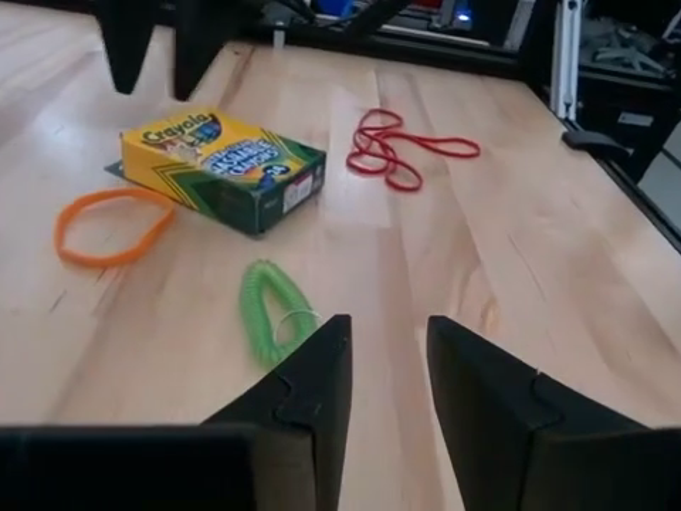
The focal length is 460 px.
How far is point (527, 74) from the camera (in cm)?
56.3
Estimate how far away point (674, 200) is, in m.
2.204
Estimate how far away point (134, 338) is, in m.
0.188
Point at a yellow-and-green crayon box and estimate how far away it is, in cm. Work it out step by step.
Position in the image: (230, 169)
Opposite edges: (129, 132), (303, 200)
Apparent size = sqrt((303 - 129)**2 + (200 - 132)**2) = 187 px
Physical size ~ 10.8 cm
Depth = focal length * physical size / apparent size = 460 * 10.8 / 187 = 26.6 cm
